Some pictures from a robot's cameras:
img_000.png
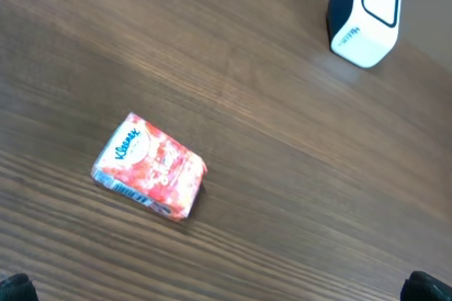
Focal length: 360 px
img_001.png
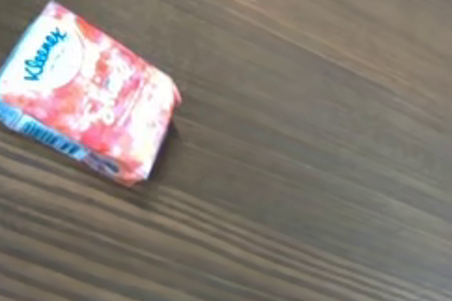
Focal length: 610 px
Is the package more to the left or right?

left

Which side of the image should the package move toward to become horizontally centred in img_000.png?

right

